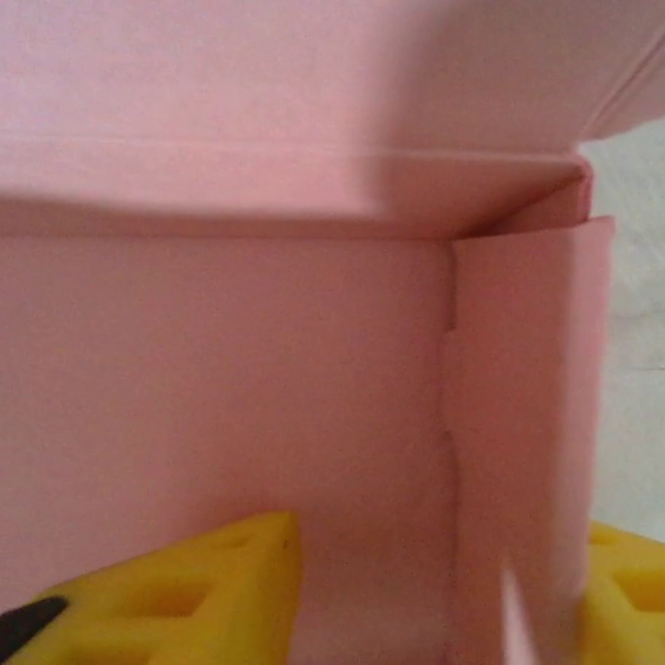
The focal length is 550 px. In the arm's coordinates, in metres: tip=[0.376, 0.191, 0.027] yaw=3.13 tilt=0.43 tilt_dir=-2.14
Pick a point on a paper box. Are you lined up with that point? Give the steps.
Paper box: at (288, 256)
Spot straight below the gripper: (396, 511)
Gap right in the picture ~ -0.019 m
Gap up in the picture ~ 0.048 m
Picture right, in the arm's axes = (cos(yaw), sin(yaw)) = (cos(3.13), sin(3.13)) = (-1.000, 0.012)
Picture up, in the arm's axes = (-sin(yaw), cos(yaw)) = (-0.012, -1.000)
Move = gap right * picture right + gap up * picture up = -0.019 * (-1.000, 0.012) + 0.048 * (-0.012, -1.000) = (0.018, -0.048) m
Goal = tip + move = (0.376, 0.191) + (0.018, -0.048) = (0.394, 0.143) m
Length of the move = sqrt(0.018**2 + (-0.048)**2) = 0.051 m
Lined up (within 0.02 m)? 0.051 >= 0.02, so no
